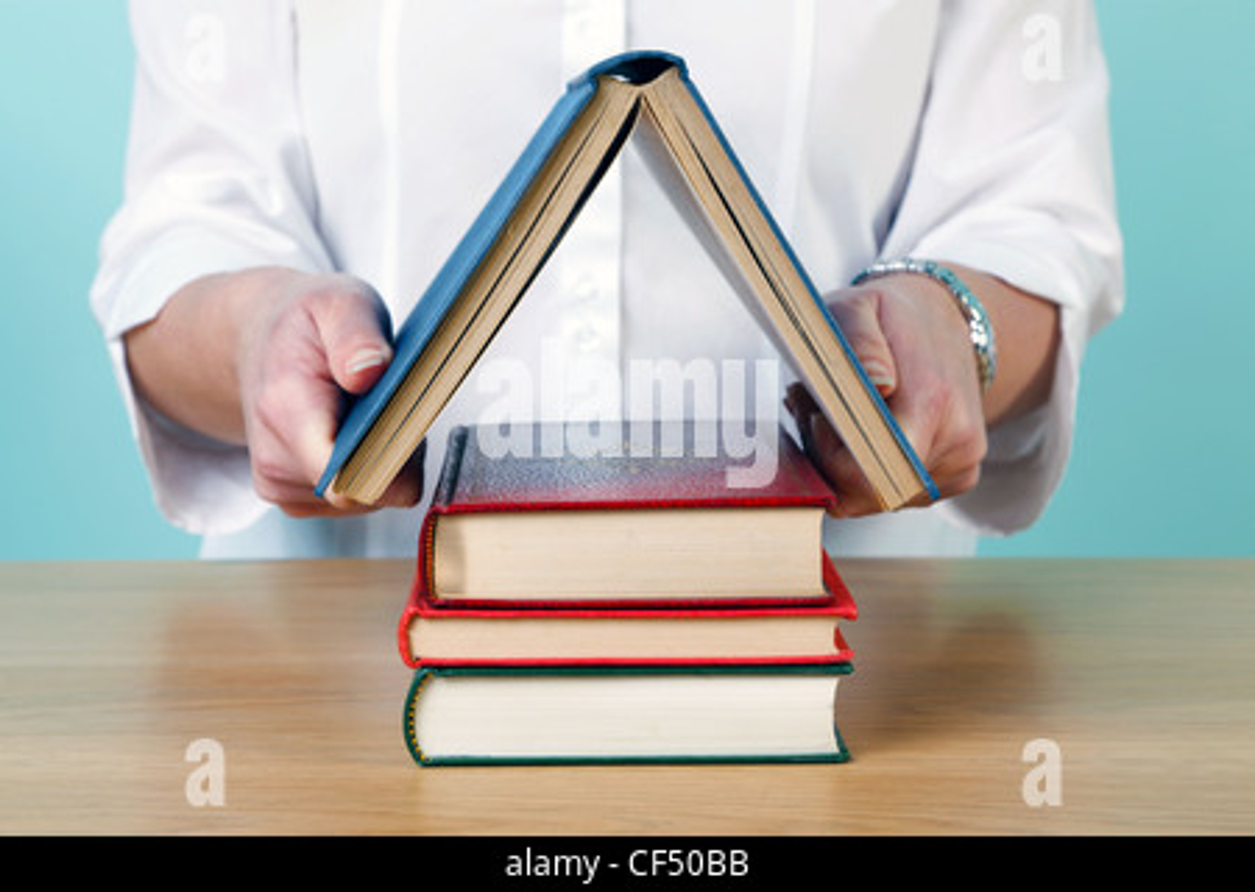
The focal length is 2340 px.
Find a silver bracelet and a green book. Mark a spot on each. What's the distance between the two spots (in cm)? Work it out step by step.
Silver bracelet: pixel (960, 296), depth: about 88.4 cm
Green book: pixel (623, 714), depth: about 71.4 cm
Gap in the image plane: about 18.8 cm
Depth gap = 88.4 - 71.4 = 17.0 cm
Straight-line distance = sqrt(gap in the image plane^2 + depth gap^2) = sqrt(18.8^2 + 17.0^2) = 25.3 cm
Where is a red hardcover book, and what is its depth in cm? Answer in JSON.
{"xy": [628, 634], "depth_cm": 70.8}
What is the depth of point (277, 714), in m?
0.770
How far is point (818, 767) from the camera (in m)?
0.715
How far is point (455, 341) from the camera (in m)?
0.675
